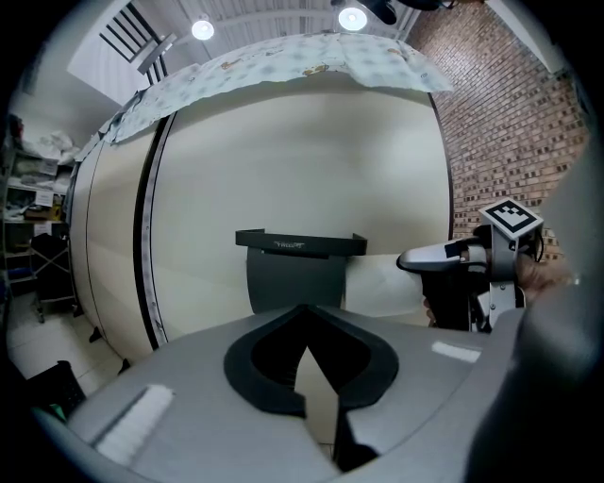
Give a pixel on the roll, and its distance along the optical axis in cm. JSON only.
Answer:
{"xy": [383, 282], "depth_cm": 16.0}

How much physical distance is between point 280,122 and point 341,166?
181 millimetres

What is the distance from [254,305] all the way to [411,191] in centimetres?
34.5

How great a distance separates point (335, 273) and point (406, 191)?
226mm

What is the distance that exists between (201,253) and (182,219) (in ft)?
0.40

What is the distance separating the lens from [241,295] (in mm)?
300

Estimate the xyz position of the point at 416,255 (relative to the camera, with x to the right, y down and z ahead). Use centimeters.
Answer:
(14.0, 2.0, 14.7)

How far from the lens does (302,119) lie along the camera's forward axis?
0.866 feet

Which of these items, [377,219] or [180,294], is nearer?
[377,219]

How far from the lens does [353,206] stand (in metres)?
0.26

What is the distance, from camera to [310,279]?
6.46 inches

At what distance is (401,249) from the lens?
0.24 meters

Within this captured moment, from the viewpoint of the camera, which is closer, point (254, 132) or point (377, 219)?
point (377, 219)

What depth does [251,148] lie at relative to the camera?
0.29 m

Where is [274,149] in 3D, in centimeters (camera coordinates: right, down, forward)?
(-6.3, -19.6, 27.7)

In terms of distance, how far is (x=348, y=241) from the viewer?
15.3 centimetres

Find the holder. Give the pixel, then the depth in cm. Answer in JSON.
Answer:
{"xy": [296, 274], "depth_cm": 16.7}

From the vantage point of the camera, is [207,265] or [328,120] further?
[207,265]

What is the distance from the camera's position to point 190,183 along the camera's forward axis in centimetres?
32.1
